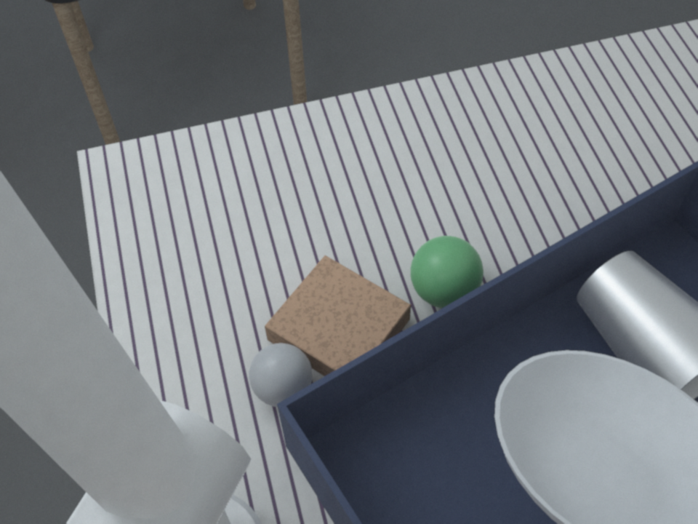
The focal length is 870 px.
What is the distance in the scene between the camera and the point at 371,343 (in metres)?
0.653

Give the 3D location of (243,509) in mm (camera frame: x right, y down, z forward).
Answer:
(-69, 163, 575)

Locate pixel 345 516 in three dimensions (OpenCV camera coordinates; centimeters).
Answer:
(-0.2, 15.7, 54.0)

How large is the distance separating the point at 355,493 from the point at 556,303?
0.727 feet

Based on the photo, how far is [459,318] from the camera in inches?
24.74

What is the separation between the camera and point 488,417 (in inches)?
25.25

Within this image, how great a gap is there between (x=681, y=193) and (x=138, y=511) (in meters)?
0.494

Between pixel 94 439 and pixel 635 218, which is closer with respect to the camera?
pixel 94 439

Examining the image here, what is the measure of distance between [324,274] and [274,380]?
0.107m

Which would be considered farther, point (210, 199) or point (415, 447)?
point (210, 199)

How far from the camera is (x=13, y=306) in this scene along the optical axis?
29.0 centimetres

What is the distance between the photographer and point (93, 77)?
1533 mm

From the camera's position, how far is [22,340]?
0.989 feet

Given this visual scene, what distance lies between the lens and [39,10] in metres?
2.029

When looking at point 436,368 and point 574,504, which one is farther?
point 436,368

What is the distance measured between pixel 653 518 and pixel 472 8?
1652mm

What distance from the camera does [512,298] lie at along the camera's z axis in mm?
658

